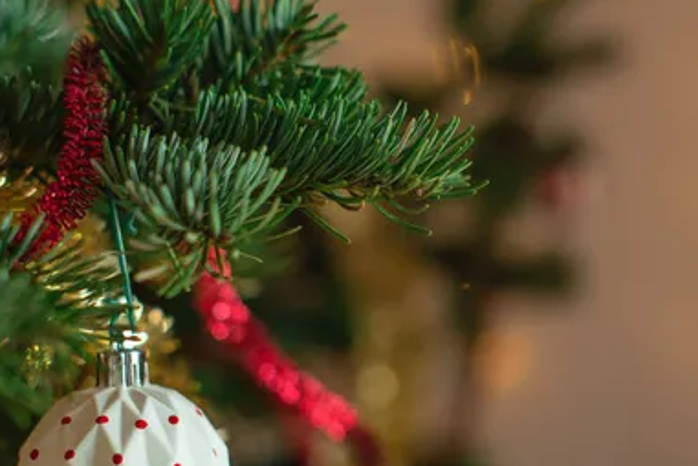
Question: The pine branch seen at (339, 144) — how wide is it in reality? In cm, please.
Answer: Roughly 3.4 centimetres.

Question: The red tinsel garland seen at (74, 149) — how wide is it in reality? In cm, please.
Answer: Roughly 1.1 centimetres.

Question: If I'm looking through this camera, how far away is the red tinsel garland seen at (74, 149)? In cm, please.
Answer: 45.3 centimetres from the camera.

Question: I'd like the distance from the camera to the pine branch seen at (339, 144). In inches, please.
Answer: It's about 17.9 inches away.

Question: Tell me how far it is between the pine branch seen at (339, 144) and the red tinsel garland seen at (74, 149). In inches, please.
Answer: The distance is about 2.9 inches.

